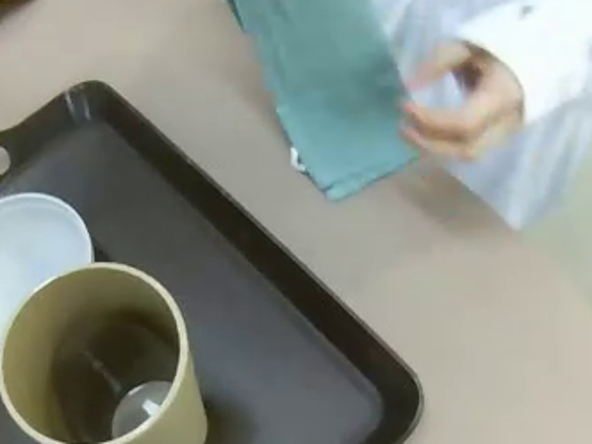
the tan cup at (100, 368) distance to camera (mm): 376
the spot at (551, 434)/the spot at (500, 229) closer to camera: spot at (551, 434)
the spot at (273, 184) distance to camera (mm): 499
measured depth of the spot at (205, 263) (mm): 463
